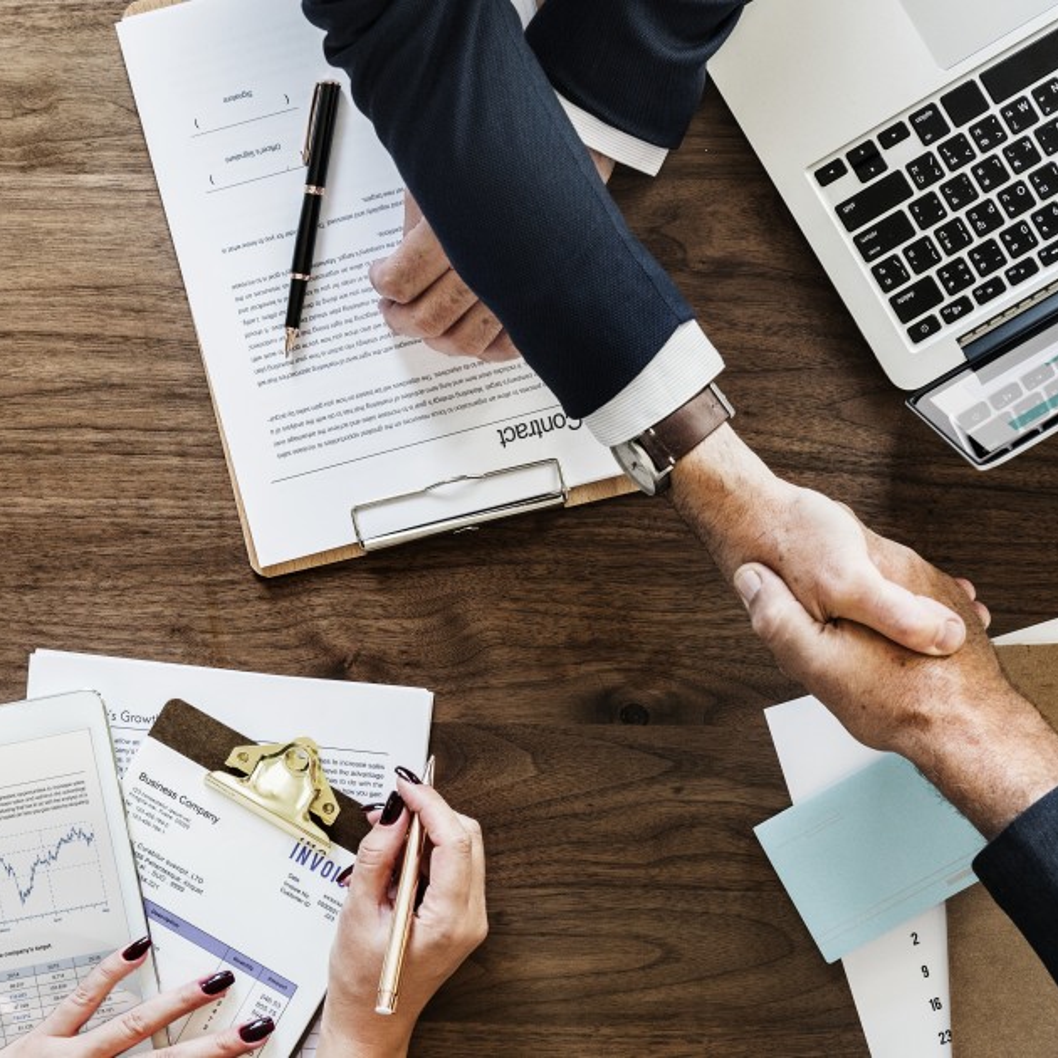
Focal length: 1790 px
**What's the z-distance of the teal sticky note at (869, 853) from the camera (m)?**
About 0.885 m.

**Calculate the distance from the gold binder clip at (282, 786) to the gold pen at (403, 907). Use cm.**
It comes to 9.3 cm.

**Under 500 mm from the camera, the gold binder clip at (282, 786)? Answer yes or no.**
No

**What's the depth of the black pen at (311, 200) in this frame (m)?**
The black pen at (311, 200) sits about 0.873 m away.

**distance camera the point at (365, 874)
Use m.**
Somewhere near 0.856 m.

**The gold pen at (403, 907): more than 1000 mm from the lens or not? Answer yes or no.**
No

